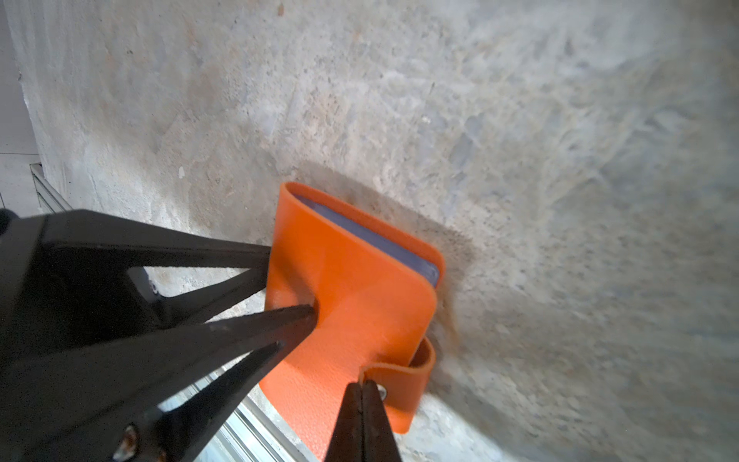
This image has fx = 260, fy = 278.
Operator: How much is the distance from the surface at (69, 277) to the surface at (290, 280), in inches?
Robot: 2.8
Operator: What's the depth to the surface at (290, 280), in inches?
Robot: 4.3
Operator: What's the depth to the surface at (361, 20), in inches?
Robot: 3.4
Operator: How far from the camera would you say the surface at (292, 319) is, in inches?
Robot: 3.8
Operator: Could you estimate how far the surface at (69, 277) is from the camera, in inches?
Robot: 3.4
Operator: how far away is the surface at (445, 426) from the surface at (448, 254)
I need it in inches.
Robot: 2.6
